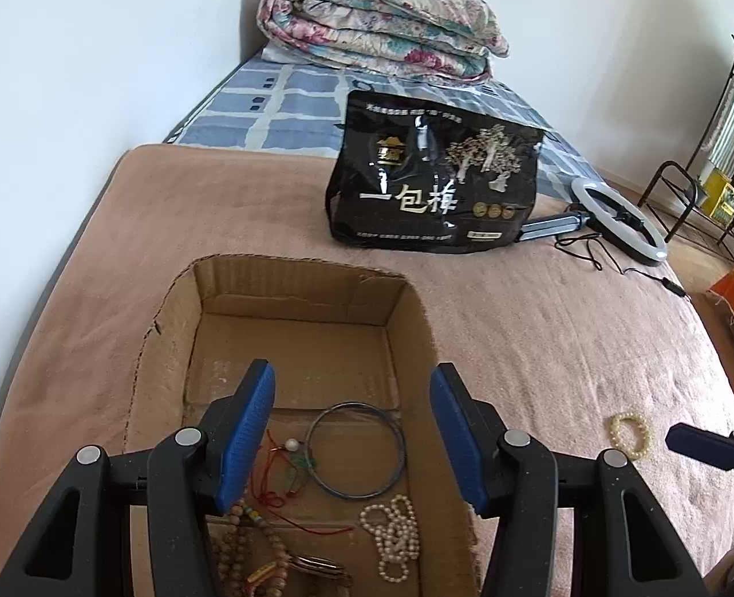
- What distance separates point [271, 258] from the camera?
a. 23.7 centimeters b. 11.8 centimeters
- a. 23.7 centimeters
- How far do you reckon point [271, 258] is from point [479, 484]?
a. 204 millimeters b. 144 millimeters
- a. 204 millimeters
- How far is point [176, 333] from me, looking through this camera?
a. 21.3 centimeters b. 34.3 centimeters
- a. 21.3 centimeters
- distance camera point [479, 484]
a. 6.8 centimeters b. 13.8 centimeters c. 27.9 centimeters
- a. 6.8 centimeters
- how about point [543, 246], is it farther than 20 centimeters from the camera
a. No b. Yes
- b. Yes
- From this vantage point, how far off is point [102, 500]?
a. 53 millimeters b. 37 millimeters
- a. 53 millimeters
